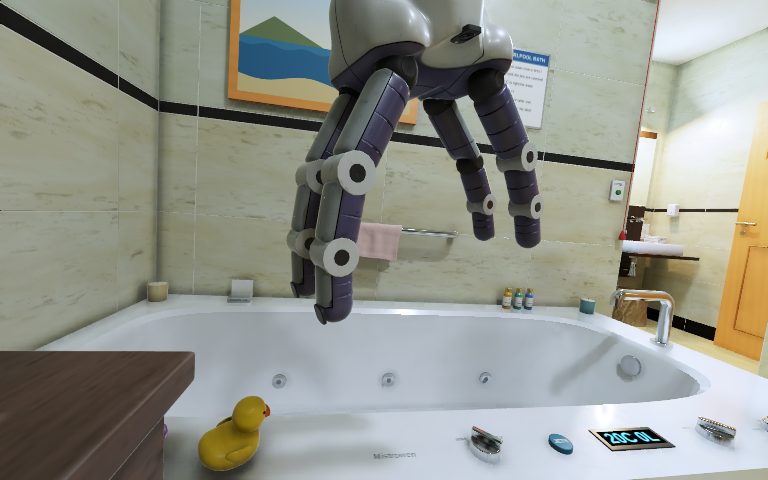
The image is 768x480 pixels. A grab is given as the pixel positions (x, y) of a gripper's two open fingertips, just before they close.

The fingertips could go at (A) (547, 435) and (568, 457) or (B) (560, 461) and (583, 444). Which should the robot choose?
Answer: A

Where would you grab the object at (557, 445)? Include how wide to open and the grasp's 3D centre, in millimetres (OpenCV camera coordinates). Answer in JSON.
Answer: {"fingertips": [[553, 430], [568, 463]], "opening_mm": 69, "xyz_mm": [281, 326, 458]}

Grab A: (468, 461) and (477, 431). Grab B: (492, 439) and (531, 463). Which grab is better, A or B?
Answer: A

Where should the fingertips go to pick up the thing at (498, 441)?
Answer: [[467, 436], [504, 462]]

